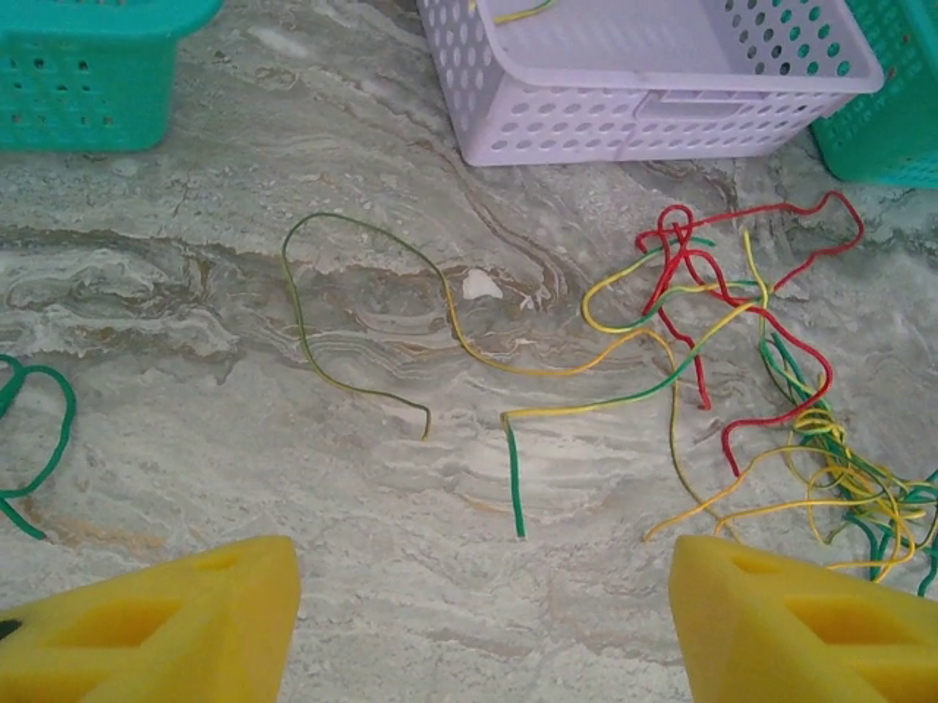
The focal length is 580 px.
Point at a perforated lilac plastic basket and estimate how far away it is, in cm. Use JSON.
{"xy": [591, 79], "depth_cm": 26.3}
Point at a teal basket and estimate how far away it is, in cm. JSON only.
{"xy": [85, 65], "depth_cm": 20.1}
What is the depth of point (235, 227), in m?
0.275
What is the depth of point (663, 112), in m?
0.311
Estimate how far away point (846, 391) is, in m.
0.355
